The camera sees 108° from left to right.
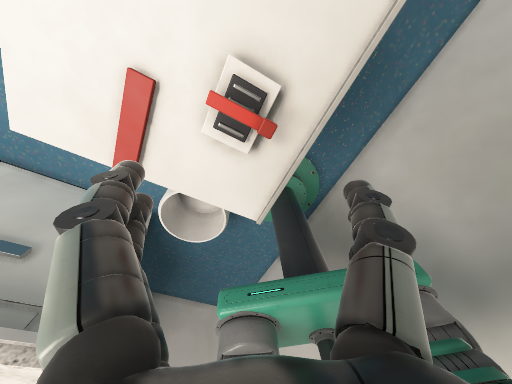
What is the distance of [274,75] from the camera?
0.274 meters

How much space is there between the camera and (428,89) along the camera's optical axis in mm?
925

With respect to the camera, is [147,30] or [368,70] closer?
[147,30]

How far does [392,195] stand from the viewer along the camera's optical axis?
886mm

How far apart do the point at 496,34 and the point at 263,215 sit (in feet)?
3.983

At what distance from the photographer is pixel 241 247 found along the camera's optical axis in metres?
1.565

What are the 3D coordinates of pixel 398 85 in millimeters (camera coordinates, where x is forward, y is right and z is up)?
(1016, 776, 580)

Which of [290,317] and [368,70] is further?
[368,70]

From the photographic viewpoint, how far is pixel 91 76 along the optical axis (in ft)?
0.865

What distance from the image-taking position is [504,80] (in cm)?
66.5

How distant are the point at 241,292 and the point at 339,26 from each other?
0.594m

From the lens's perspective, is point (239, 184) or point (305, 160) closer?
point (239, 184)

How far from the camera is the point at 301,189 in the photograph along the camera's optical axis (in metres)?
1.150

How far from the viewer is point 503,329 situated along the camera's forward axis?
0.475 metres

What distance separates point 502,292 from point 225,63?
0.861 metres

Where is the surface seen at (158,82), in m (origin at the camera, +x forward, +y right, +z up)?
(0.271, -0.142, 0.159)

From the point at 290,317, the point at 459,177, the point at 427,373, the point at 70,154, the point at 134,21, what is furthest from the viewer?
the point at 70,154

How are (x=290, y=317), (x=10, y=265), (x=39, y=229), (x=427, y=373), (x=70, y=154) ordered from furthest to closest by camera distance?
1. (x=70, y=154)
2. (x=39, y=229)
3. (x=10, y=265)
4. (x=290, y=317)
5. (x=427, y=373)

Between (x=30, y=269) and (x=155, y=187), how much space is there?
2.125 feet

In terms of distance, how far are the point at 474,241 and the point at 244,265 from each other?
144.1 centimetres

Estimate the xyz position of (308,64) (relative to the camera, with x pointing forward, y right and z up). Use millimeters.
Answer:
(269, 76, 184)

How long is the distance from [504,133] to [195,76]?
3.171ft

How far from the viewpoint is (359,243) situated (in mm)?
82
